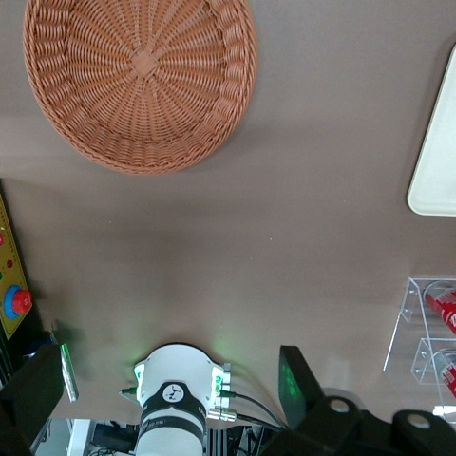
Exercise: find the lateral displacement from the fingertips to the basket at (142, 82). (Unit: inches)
Left by 2.6 inches
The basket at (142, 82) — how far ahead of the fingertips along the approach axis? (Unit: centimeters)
38.6 centimeters
